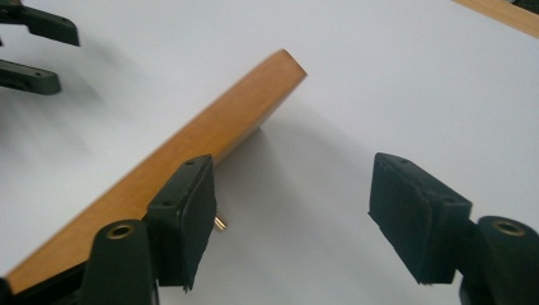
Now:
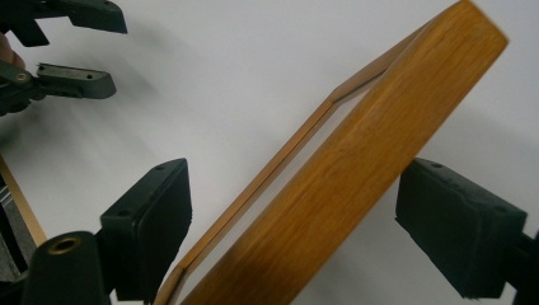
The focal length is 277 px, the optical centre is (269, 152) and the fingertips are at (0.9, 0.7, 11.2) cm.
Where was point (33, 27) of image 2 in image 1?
out of view
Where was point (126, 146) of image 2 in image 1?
[64, 143]
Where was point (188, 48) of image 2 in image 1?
[136, 66]
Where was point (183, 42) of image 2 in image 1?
[133, 61]
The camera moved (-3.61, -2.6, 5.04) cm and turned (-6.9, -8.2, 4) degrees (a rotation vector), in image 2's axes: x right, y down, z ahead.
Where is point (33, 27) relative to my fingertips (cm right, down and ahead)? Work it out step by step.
Match in image 1: out of view, so can't triangulate
Depth ~ 21.3 cm
Right of the camera = (x - centre x) * depth / focal length = (33 - 269) * 21.3 / 277 = -18.1 cm
Down from the camera = (y - centre y) * depth / focal length = (27 - 152) * 21.3 / 277 = -9.6 cm
Offset = (right, down, depth) - fingertips = (-18.1, -9.6, 21.3) - (0.9, 0.7, 11.2) = (-19.0, -10.3, 10.1) cm
If I closed now, would that point be between the fingertips? no
